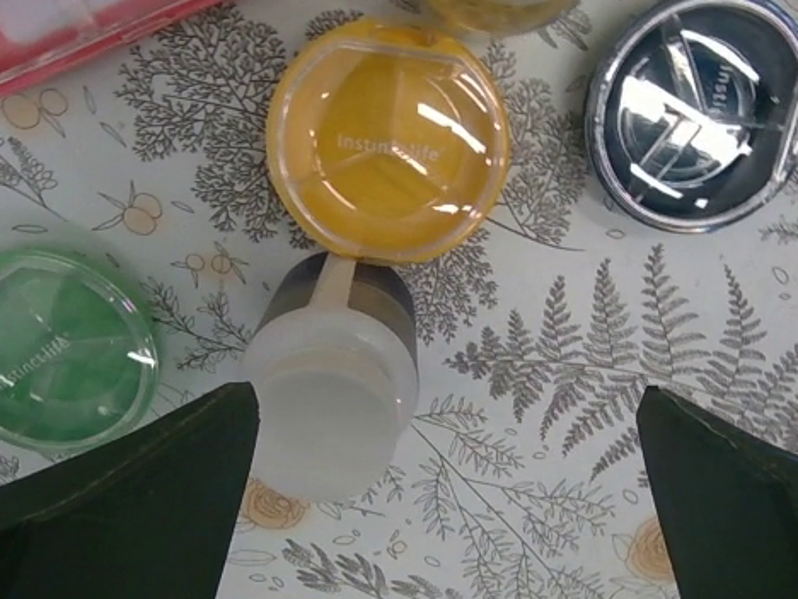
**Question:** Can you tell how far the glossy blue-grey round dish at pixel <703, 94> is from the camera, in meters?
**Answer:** Looks like 0.212 meters.

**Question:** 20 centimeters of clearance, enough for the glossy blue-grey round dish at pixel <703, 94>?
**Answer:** Yes

